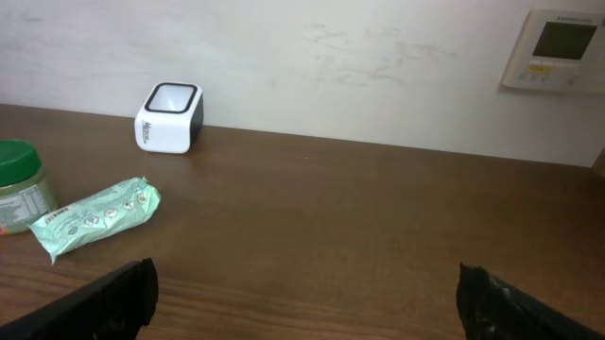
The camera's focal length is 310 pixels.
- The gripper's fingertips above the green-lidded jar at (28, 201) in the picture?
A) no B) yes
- A)
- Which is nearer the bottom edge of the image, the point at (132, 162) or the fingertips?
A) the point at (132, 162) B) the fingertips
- B)
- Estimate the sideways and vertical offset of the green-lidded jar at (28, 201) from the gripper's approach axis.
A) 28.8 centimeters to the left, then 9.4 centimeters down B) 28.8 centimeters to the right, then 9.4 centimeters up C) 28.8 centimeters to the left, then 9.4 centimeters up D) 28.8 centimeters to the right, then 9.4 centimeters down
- A)
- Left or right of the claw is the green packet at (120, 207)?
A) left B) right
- A)
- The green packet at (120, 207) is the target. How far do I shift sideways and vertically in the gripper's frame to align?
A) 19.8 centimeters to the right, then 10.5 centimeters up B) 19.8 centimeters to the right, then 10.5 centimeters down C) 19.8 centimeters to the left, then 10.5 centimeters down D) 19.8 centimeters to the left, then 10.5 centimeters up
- C)
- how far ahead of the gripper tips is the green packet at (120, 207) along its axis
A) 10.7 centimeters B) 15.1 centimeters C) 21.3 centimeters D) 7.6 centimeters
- C)
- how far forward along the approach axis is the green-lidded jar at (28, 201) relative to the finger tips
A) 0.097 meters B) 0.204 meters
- B)
